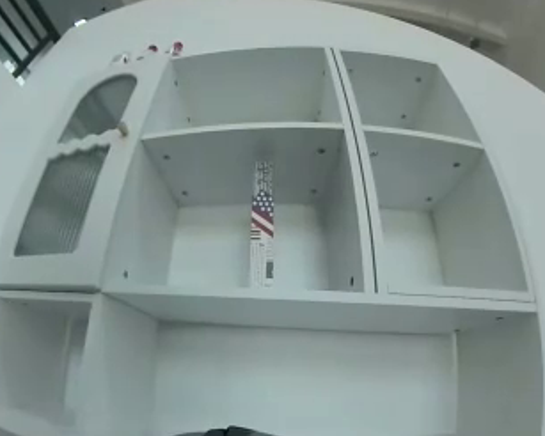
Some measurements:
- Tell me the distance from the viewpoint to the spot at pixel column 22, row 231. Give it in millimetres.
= 404
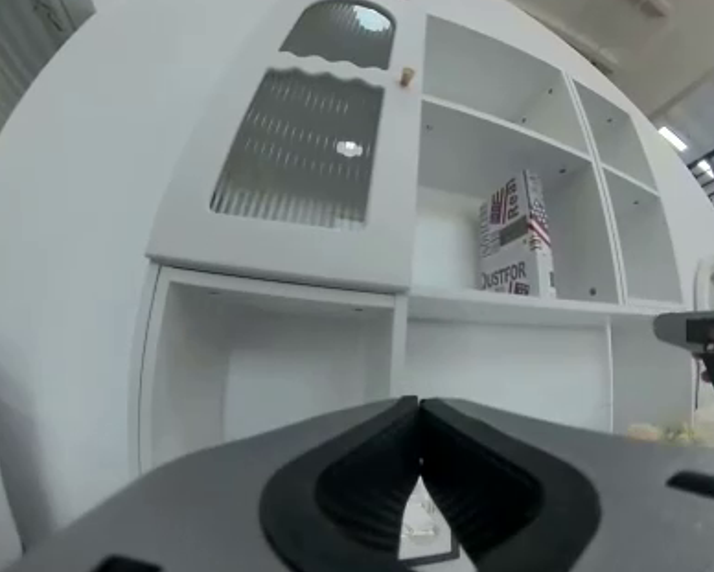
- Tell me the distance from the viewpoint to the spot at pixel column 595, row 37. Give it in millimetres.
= 2532
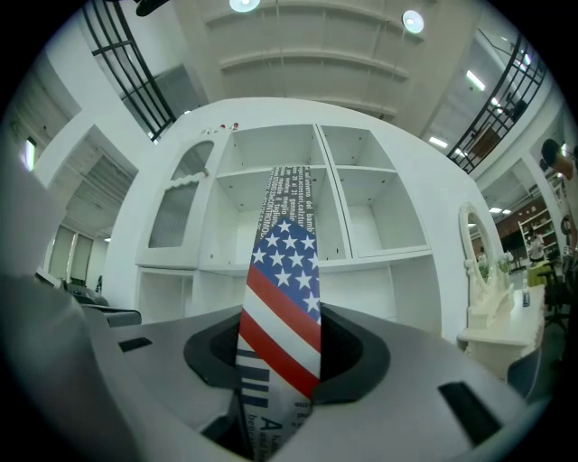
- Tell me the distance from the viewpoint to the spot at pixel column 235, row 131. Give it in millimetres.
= 546
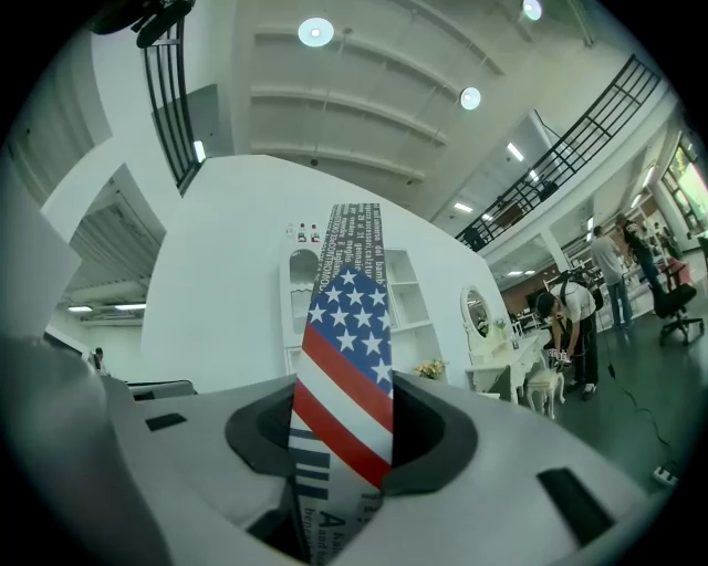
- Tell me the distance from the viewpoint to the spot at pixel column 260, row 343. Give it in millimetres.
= 921
